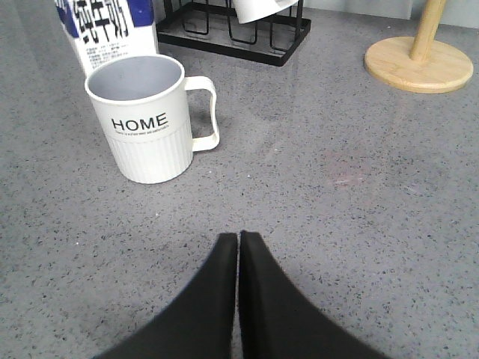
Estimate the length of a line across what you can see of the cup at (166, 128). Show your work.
Real size ≈ 11.6 cm
Edges: (136, 55), (184, 171)
Size in pixels = √((184 − 136)² + (171 − 55)²) = 126 px
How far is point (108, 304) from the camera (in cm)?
27.2
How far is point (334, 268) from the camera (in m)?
0.286
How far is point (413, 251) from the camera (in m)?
0.296
